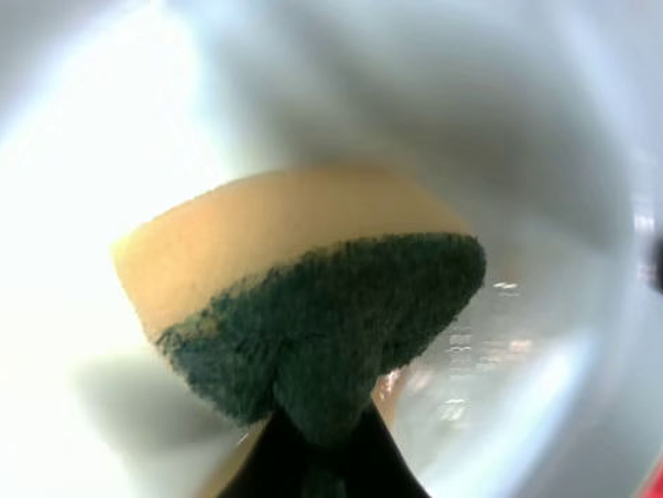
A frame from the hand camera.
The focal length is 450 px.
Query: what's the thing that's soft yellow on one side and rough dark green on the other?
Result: a sponge
Query: distance between the spot at (122, 74) and the spot at (98, 293) (centimetres)? Reply in plain English.
Result: In the real scene, the spot at (122, 74) and the spot at (98, 293) are separated by 4 cm, point to point.
Query: Determine the distance from the spot at (28, 339) to the yellow-and-green sponge at pixel (301, 298). Report lengths in centimetres. Reply in plain English.
Result: The distance from the spot at (28, 339) to the yellow-and-green sponge at pixel (301, 298) is 5 cm.
Query: Hey, which is nearer the camera, the spot at (518, 378) or the spot at (98, 293)? Reply in plain English.
Result: In the comparison between the spot at (518, 378) and the spot at (98, 293), the closer to the camera is the spot at (98, 293).
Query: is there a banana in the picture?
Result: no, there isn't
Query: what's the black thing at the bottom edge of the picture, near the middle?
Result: it looks like the tips of the gripper.
Query: Where along the depth axis is the yellow-and-green sponge at pixel (301, 298), counting from the camera (centimetres)? Reply in plain English.
Result: The distance from the camera to the yellow-and-green sponge at pixel (301, 298) is 7 cm.
